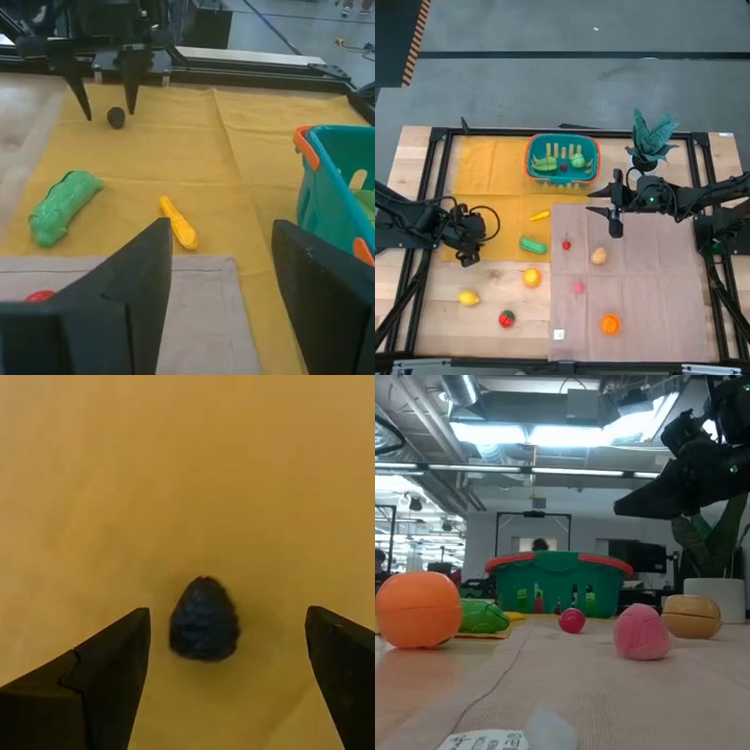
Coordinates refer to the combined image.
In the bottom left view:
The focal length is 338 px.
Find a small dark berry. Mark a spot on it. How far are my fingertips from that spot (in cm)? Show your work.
Where the fingertips would meet: at (220, 624), depth ≈ 11.0 cm
Small dark berry: at (203, 620), depth ≈ 10.8 cm
Forward = object depth − fingertip depth = 10.8 − 11.0 = -0.2 cm
Right of the fingertips ≈ -0.6 cm
Down from the fingertips ≈ -0.2 cm
Straight-line distance = √(forward² + right² + down²) = √((-0.2)² + (-0.6)² + (-0.2)²) = 0.7 cm
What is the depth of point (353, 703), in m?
0.07
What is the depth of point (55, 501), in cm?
12.6
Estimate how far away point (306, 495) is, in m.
0.12
